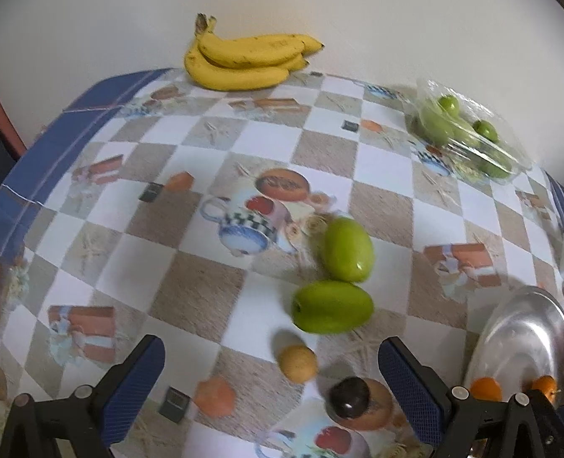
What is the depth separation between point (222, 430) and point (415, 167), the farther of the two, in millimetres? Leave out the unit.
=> 136
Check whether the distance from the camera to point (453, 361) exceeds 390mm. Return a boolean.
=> false
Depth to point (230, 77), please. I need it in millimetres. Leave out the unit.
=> 336
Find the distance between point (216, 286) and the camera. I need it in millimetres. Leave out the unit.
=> 194
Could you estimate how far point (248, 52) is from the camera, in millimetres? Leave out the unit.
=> 315
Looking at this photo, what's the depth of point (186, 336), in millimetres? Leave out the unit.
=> 172
